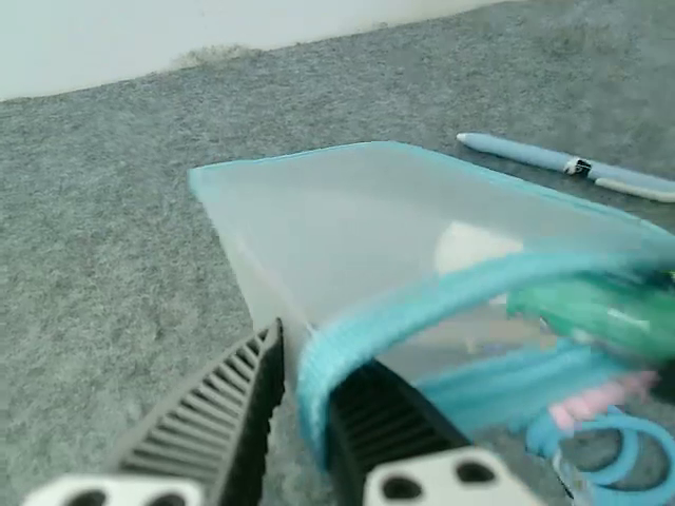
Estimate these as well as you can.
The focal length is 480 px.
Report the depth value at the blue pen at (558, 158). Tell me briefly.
The blue pen at (558, 158) lies at roughly 10.3 inches from the camera.
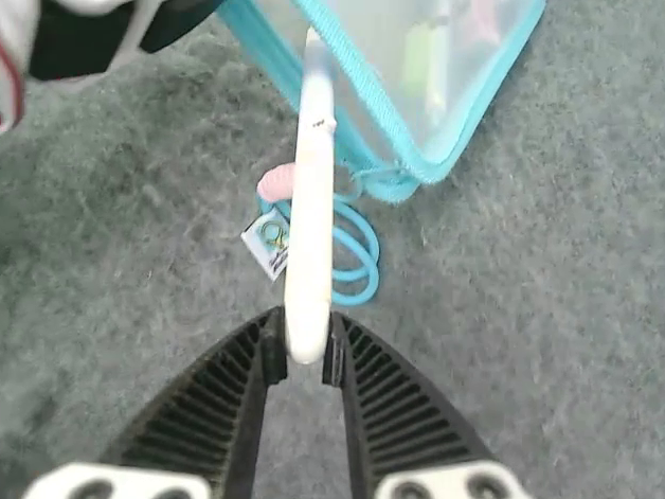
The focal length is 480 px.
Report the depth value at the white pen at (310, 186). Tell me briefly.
The white pen at (310, 186) lies at roughly 5.7 inches from the camera.
